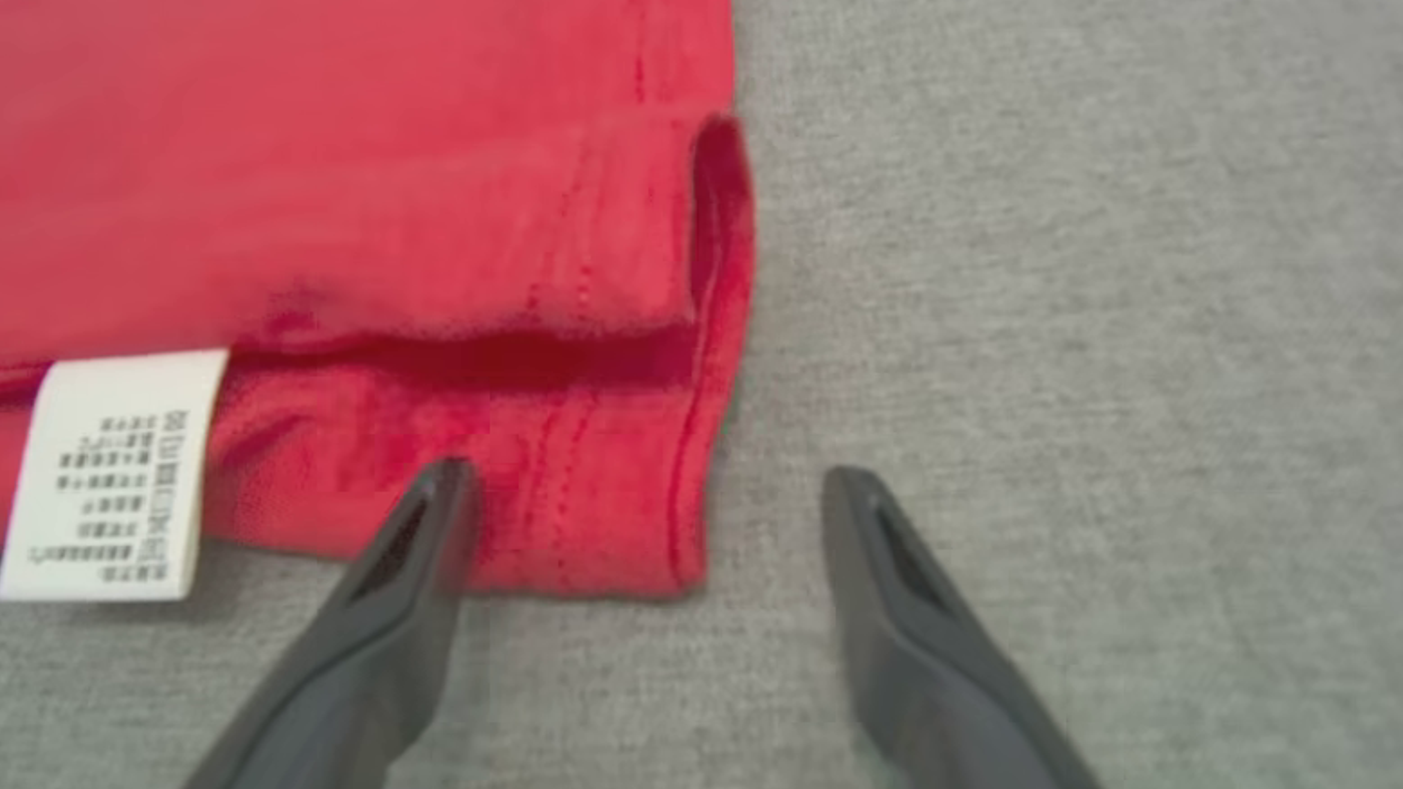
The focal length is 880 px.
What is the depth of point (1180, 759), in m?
0.083
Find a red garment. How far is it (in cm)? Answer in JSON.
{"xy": [298, 121], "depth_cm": 15.9}
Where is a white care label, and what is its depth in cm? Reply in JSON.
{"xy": [114, 451], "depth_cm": 10.4}
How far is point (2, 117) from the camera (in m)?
0.179
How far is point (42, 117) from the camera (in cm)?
17.6
